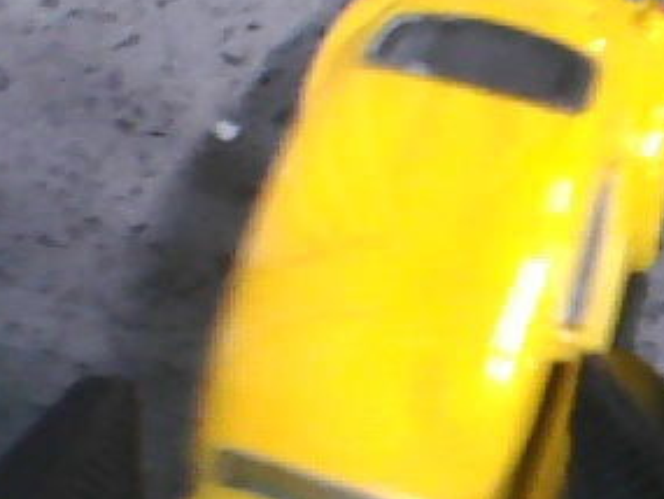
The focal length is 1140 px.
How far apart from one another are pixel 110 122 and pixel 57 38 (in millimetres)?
18

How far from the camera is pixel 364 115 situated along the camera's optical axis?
0.123 metres

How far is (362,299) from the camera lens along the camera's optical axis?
0.386 ft

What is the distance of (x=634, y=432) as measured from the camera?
98 millimetres

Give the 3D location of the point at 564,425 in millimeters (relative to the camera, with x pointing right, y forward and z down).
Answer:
(24, 119, 18)

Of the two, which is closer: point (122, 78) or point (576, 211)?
point (576, 211)

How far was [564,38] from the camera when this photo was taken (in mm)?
120

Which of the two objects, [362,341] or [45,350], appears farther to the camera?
[45,350]

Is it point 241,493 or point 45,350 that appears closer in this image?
point 241,493

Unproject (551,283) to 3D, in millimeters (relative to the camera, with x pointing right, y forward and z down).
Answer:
(22, 116, 3)

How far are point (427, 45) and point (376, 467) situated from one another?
45 mm

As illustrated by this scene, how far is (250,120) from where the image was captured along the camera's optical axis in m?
0.173

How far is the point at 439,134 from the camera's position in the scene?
0.391ft

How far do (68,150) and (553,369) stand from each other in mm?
96

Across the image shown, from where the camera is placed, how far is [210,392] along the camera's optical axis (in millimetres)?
126

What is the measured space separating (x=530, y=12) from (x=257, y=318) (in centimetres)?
4.4

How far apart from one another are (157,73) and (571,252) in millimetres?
85

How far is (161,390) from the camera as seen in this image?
175 millimetres

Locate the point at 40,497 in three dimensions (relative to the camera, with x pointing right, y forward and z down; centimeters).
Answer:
(-2.2, 9.0, 1.8)

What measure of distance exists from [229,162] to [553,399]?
7.4cm

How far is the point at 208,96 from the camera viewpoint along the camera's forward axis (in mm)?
176
